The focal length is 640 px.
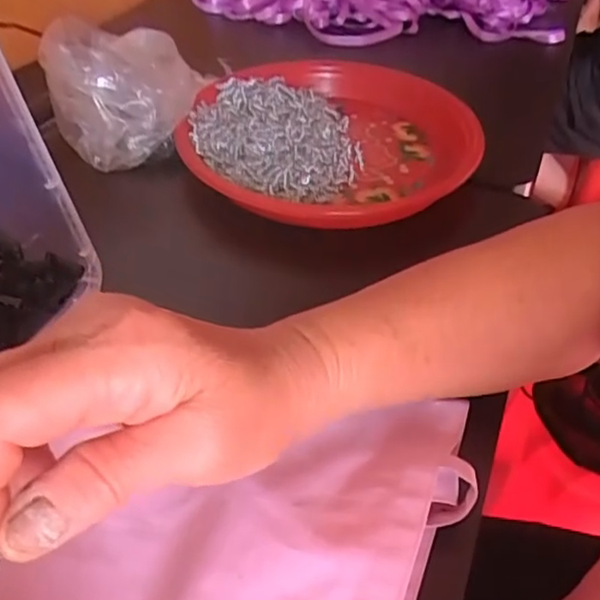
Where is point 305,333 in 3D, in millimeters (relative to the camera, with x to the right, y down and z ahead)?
(3, 14, 260)

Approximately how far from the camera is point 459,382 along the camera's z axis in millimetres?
300

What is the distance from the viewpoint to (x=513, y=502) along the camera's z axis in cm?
63.5

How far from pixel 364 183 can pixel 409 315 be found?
0.820 feet

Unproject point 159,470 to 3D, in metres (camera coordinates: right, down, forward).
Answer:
(-0.042, 0.052, 0.196)

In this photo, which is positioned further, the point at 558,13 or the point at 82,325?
the point at 558,13

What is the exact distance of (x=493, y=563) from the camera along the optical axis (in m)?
0.421

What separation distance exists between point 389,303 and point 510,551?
248mm

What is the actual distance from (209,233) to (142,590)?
0.268 meters

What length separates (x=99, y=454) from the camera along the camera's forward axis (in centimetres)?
19.6

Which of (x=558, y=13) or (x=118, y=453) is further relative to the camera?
(x=558, y=13)

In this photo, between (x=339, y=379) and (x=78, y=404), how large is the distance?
0.335ft

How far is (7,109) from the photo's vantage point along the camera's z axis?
0.338m

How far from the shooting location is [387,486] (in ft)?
0.924

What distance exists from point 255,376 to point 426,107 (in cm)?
41.2

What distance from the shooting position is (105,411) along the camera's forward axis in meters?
0.188

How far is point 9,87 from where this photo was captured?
334 millimetres

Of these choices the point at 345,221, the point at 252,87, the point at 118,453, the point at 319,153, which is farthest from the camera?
the point at 252,87

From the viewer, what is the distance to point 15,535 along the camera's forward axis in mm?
185

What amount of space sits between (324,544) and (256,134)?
35.5 cm

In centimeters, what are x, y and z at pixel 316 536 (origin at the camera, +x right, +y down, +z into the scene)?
(0.7, 9.8, 25.8)

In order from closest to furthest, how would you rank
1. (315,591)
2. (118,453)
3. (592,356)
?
(118,453)
(315,591)
(592,356)
